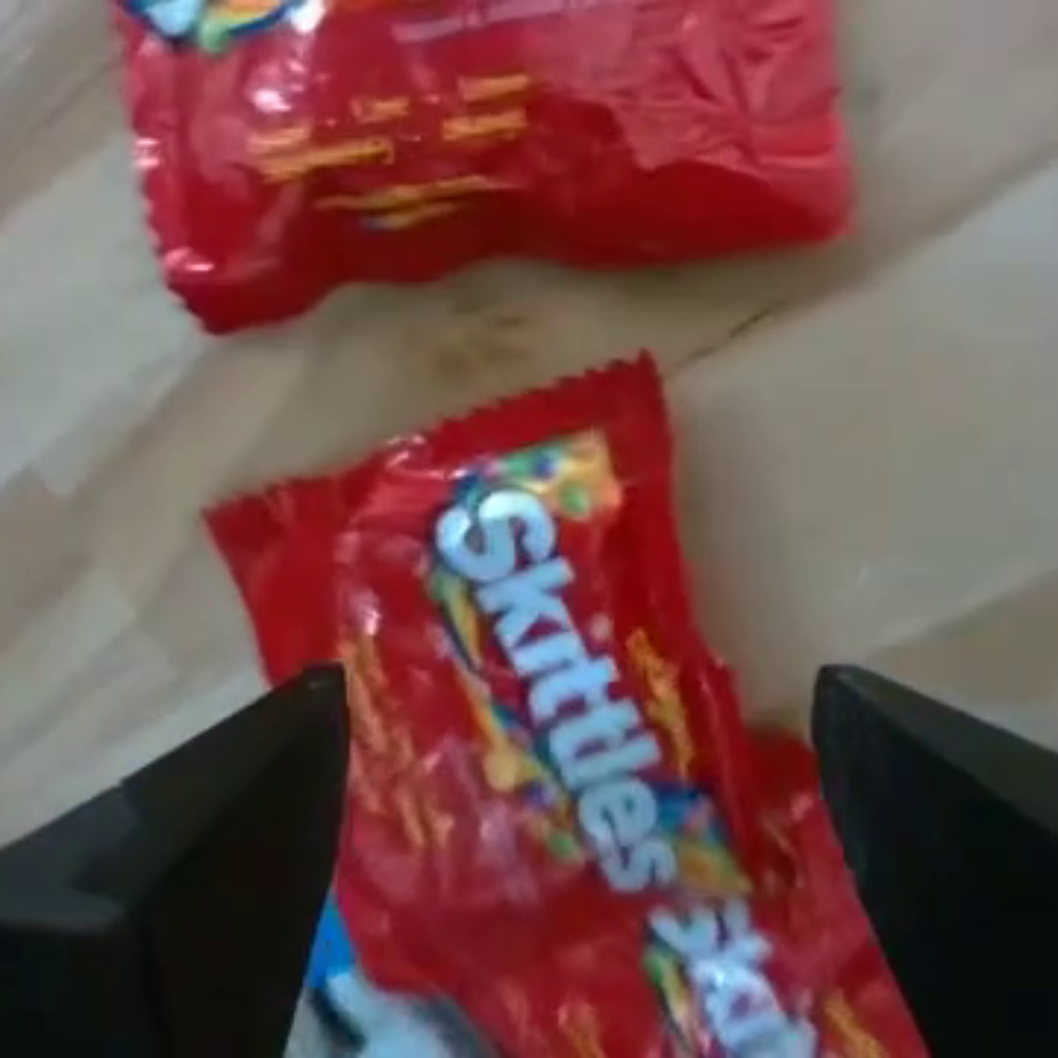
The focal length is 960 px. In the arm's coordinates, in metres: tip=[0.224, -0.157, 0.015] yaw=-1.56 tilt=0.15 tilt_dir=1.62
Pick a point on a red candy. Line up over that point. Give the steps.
Red candy: at (562, 747)
Going straight down, the gripper lands at: (593, 660)
Gap right in the image ≈ -0.003 m
Gap up in the image ≈ -0.012 m
Image right, in the arm's axes = (cos(yaw), sin(yaw)) = (cos(-1.56), sin(-1.56)) = (0.011, -1.000)
Image up, in the arm's axes = (-sin(yaw), cos(yaw)) = (1.000, 0.011)
Move = gap right * image right + gap up * image up = -0.003 * (0.011, -1.000) + (-0.012) * (1.000, 0.011) = (-0.012, 0.003) m
Target = tip + move = (0.224, -0.157) + (-0.012, 0.003) = (0.212, -0.154) m
Length of the move = sqrt((-0.012)^2 + 0.003^2) = 0.012 m
Lined up already (within 0.02 m)? 0.012 < 0.02, so yes
